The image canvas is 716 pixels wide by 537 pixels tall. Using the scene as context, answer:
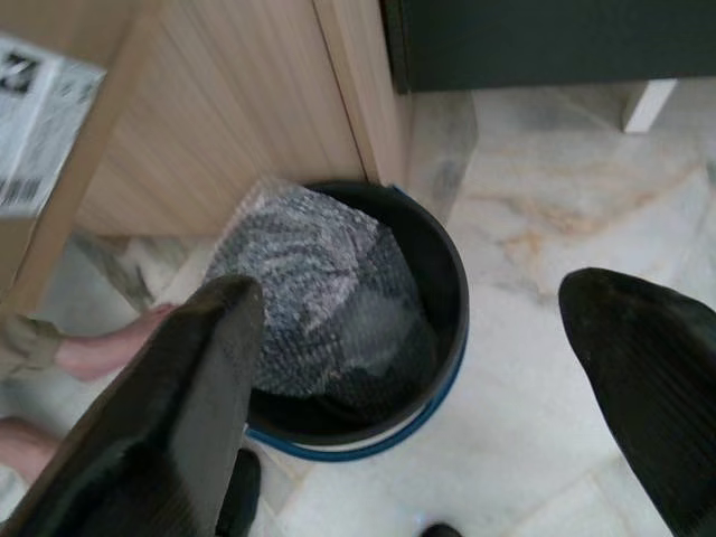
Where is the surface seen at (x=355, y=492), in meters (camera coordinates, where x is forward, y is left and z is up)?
(0.643, 0.003, -0.323)

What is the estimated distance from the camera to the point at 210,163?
55.2cm

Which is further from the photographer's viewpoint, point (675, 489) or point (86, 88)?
point (86, 88)

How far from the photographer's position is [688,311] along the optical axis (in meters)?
0.07

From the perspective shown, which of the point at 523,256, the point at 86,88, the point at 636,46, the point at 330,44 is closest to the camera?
the point at 86,88

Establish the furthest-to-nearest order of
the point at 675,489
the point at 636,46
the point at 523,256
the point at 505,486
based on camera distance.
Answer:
the point at 523,256 > the point at 505,486 > the point at 636,46 > the point at 675,489

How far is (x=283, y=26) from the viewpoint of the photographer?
353mm

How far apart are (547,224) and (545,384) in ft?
0.85

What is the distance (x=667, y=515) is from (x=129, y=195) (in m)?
0.70

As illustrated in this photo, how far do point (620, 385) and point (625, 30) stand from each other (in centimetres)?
54.4

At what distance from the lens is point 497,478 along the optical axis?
2.027 feet

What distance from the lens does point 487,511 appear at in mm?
606

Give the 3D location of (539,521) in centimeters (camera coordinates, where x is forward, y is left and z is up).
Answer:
(59.2, -23.9, -33.5)

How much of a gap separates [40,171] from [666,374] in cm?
28.8

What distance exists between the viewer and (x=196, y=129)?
0.49 meters

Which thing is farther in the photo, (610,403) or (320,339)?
(320,339)

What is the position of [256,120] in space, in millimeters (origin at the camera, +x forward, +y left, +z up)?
(465, 104, 149)

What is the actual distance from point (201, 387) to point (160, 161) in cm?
56.0

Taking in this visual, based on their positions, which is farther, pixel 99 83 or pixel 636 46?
pixel 636 46

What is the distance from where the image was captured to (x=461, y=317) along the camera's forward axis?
1.421 ft

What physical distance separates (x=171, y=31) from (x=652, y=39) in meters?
0.49

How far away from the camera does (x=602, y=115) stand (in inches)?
31.32

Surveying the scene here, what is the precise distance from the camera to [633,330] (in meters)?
0.07
